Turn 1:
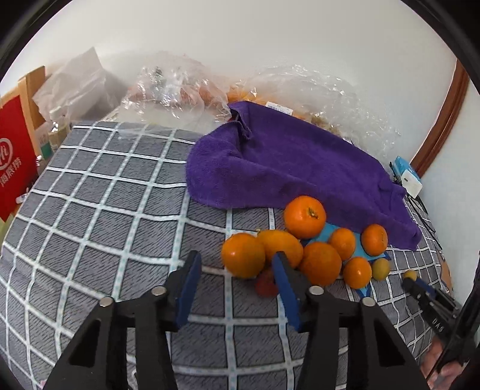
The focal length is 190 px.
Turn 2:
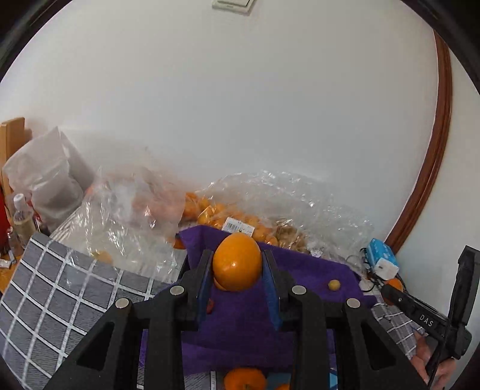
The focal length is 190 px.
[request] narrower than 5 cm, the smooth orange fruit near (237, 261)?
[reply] yep
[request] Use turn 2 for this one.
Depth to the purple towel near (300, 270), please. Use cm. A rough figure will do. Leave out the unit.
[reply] 32
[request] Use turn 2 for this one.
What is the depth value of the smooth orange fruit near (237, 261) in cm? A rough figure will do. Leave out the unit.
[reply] 10
